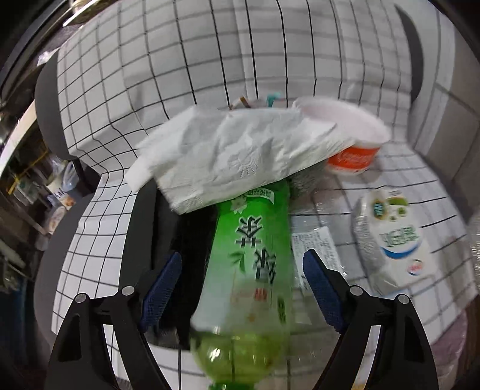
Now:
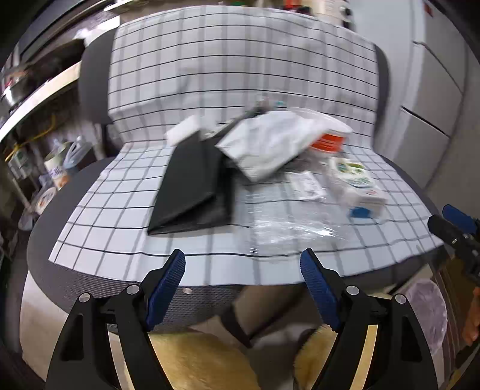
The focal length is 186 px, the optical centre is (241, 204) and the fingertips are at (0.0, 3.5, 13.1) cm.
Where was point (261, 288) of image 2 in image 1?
out of view
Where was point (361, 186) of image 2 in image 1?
[403, 251]
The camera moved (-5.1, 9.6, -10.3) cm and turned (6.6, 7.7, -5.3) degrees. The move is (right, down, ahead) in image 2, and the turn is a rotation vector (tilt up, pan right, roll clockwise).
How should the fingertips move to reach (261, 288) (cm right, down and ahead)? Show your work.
Match in image 1: out of view, so can't triangulate
Depth ≈ 15.8 cm
Right of the camera ≈ 1.8 cm
Down from the camera ≈ 7.8 cm
From the fingertips = (right, down, depth) - fingertips = (1.8, 7.8, 15.8) - (0.0, 3.5, 13.1) = (1.8, 4.3, 2.7) cm
Between the fingers? no
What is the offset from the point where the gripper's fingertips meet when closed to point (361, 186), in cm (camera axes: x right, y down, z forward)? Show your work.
Match in image 1: (403, 251)
Lens distortion: too large to triangulate
Depth ≈ 22.6 cm
Right of the camera ≈ 17.1 cm
Down from the camera ≈ -2.6 cm
From the fingertips = (right, down, depth) - fingertips = (17.1, -2.6, 22.6) - (0.0, 3.5, 13.1) = (17.1, -6.1, 9.5) cm
Between the fingers? no
